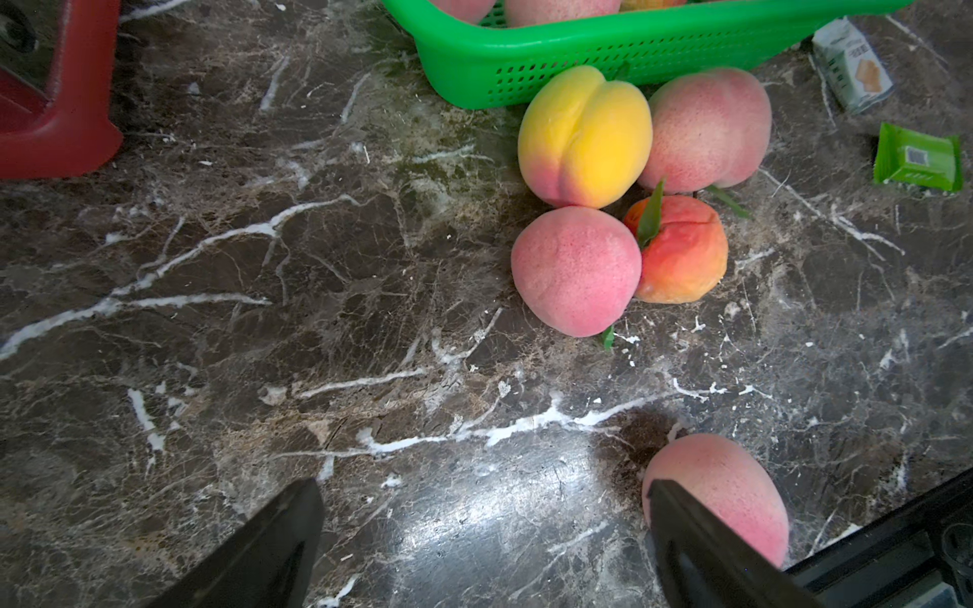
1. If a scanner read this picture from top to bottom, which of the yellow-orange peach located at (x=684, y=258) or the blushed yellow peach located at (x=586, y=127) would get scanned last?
The yellow-orange peach.
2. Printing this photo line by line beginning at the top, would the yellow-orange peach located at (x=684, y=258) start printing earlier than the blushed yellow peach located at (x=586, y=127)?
No.
